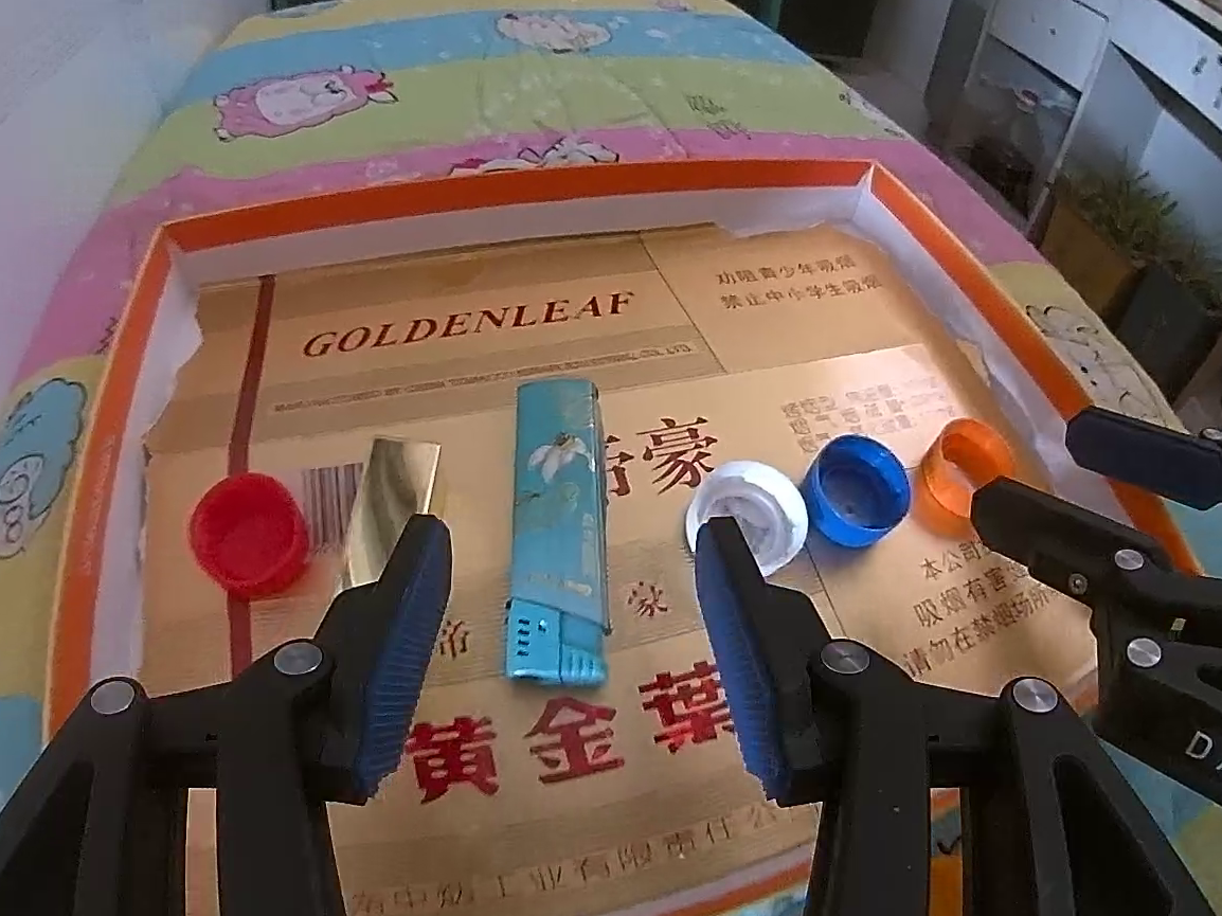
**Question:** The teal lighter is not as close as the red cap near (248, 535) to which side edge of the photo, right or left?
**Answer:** left

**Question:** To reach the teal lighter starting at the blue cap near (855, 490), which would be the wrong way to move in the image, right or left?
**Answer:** right

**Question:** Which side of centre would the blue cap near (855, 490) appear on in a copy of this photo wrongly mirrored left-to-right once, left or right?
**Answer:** left

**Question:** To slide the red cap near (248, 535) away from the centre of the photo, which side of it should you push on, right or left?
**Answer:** right

